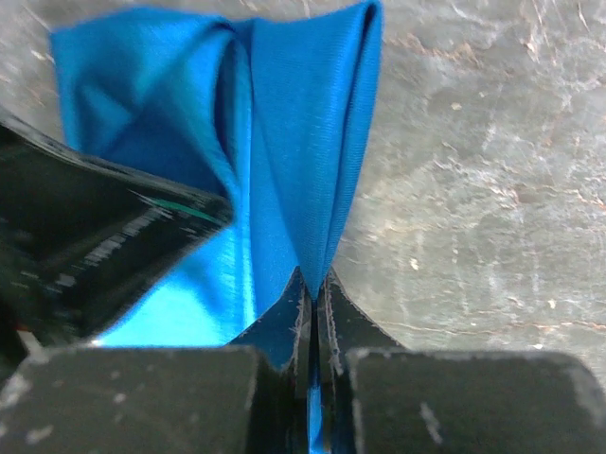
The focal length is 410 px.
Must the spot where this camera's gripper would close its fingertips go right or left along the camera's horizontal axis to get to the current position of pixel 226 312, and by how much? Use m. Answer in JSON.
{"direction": "left", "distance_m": 0.042}

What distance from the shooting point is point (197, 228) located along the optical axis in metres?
0.170

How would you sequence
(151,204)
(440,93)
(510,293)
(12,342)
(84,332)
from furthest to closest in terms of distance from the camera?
1. (510,293)
2. (440,93)
3. (151,204)
4. (84,332)
5. (12,342)

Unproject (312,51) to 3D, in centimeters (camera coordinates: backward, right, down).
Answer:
(-14.4, 0.4, -6.2)

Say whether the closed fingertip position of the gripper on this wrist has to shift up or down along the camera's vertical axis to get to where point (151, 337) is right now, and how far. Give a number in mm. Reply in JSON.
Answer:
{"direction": "down", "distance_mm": 37}

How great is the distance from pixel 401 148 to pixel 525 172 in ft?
0.192

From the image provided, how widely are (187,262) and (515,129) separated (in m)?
0.160

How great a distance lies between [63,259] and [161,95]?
0.078m

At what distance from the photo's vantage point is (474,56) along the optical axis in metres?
0.170

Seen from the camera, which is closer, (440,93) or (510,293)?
(440,93)

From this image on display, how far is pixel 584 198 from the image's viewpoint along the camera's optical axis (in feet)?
0.599

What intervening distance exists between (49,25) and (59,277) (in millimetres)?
118

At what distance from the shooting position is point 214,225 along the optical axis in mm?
176

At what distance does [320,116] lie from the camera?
0.141m

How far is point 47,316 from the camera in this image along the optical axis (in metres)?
0.120

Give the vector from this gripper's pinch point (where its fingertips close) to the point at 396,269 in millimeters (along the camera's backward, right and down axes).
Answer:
(-48, 40, 3)

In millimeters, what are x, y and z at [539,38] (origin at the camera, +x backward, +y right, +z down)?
(-167, 99, -79)

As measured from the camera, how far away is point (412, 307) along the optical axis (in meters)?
0.202

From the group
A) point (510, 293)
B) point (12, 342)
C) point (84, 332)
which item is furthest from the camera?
point (510, 293)

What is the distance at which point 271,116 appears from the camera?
159 mm

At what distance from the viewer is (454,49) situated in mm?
170

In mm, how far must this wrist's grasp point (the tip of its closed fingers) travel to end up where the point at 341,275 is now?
52

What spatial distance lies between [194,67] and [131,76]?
0.093 feet

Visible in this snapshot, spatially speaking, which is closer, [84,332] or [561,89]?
[84,332]

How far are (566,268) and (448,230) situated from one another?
0.062 meters

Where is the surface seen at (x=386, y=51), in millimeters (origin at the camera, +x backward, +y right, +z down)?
(-172, 36, -75)

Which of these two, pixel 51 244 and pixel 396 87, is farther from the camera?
pixel 396 87
